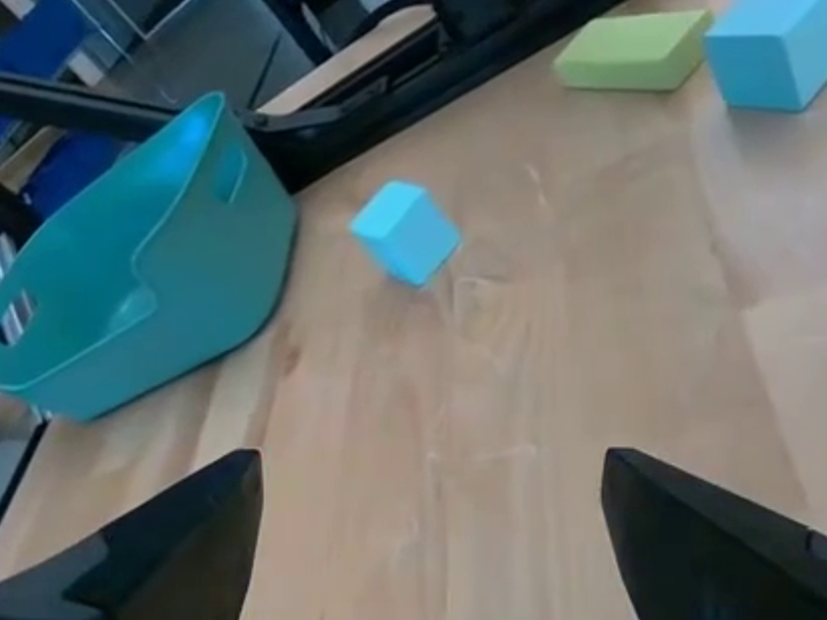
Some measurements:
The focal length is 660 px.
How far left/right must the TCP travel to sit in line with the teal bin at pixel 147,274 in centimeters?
Looks like 11.1 cm left.
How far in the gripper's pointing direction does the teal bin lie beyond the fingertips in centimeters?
Looks like 19.4 cm.
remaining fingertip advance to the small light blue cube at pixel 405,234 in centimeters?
Around 17.3 cm forward.
